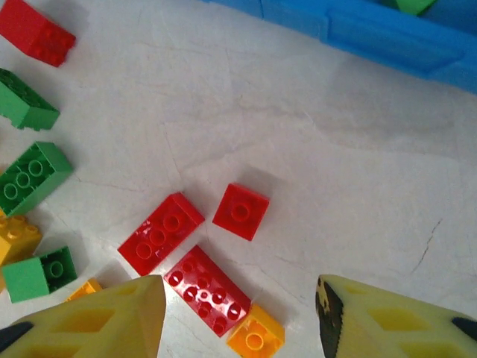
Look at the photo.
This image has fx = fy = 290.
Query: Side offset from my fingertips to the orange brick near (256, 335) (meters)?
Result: right by 0.014
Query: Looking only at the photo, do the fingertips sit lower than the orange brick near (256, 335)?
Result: no
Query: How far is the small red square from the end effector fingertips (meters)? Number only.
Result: 0.118
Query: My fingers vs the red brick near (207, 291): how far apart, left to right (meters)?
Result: left by 0.023
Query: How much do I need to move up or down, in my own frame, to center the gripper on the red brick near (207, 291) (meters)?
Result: down by 0.100
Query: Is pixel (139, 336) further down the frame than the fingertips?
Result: yes
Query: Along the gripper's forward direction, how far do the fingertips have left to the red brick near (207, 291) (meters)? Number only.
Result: 0.093
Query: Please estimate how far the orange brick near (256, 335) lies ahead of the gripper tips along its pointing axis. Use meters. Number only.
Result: 0.074
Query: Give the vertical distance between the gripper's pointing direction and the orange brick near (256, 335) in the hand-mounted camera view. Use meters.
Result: down by 0.126
